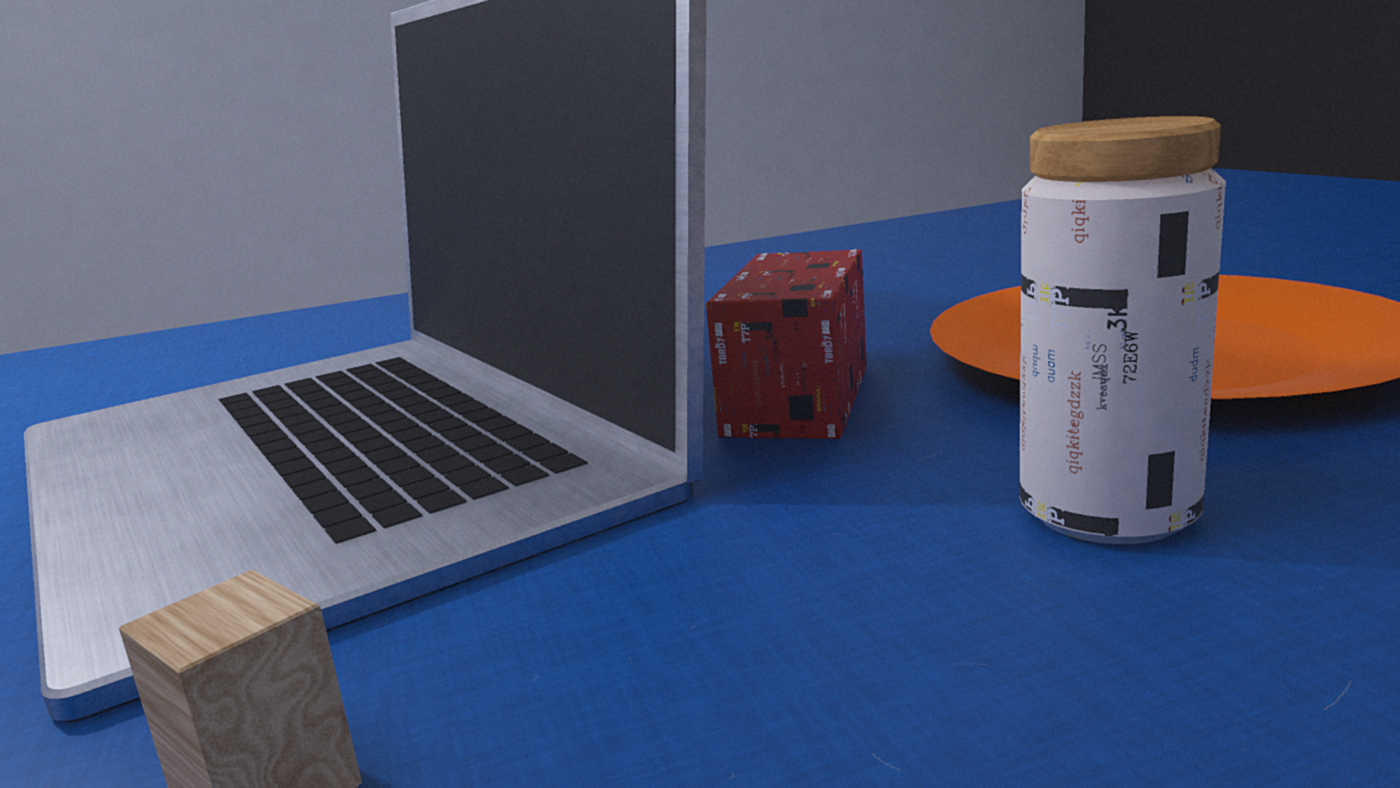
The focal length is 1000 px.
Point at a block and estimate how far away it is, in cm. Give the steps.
Pixel: (242, 689)
Edges: (146, 716), (335, 671)
Span in pixels = √((335 - 146)² + (716 - 671)²) = 194 px
True span ≈ 4.7 cm
Distance = focal length × true span / span in pixels = 1000 × 4.7 / 194 = 24.2 cm
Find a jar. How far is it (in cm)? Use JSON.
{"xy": [1119, 324], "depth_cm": 32.6}
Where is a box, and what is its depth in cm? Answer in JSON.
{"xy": [788, 345], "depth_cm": 46.9}
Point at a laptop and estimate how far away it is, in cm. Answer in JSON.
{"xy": [487, 382], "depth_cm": 58.3}
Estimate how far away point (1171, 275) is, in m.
0.32
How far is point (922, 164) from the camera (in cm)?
394.4
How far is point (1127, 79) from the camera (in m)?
4.07
